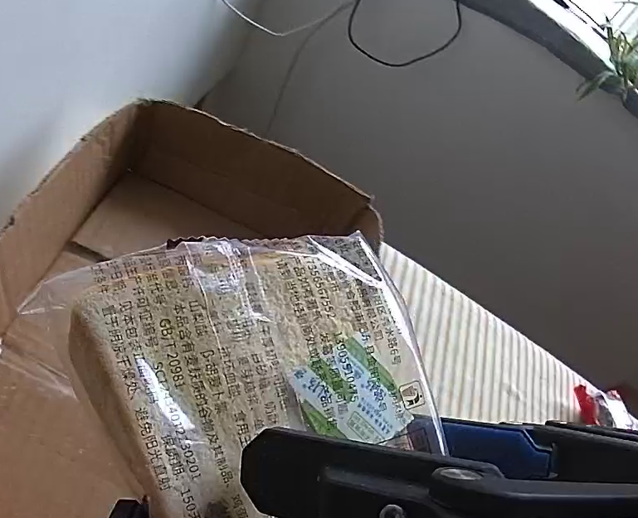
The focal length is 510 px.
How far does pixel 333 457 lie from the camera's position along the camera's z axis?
3.18 inches

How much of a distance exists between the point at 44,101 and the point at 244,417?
24.5 cm

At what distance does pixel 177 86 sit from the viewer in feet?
1.694

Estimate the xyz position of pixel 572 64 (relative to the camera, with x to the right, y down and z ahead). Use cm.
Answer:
(34.4, -28.2, 60.4)

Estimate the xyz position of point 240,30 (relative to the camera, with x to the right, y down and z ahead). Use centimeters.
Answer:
(-9.3, -30.9, 62.8)

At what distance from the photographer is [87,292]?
10.7cm

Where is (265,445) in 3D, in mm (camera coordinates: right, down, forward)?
(-9, 33, 87)

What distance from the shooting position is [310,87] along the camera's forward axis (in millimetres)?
719

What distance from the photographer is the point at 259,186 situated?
32.9 centimetres

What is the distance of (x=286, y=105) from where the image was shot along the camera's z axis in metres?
0.747

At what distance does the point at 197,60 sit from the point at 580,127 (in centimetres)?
51.4

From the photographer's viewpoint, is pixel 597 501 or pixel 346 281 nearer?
pixel 597 501

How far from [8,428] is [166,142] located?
0.199 meters

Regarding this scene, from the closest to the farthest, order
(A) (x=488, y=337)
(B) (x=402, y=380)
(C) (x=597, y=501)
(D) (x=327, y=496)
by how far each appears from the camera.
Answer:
1. (C) (x=597, y=501)
2. (D) (x=327, y=496)
3. (B) (x=402, y=380)
4. (A) (x=488, y=337)

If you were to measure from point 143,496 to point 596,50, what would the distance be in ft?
2.457

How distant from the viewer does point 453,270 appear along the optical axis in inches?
34.35

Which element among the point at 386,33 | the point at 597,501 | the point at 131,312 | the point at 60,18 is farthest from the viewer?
the point at 386,33

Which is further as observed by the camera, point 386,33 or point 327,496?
point 386,33

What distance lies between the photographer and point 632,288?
2.591ft

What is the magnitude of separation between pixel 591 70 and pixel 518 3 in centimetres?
13.2

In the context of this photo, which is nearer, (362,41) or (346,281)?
(346,281)

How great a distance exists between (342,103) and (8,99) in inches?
22.04

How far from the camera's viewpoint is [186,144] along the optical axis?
316 millimetres
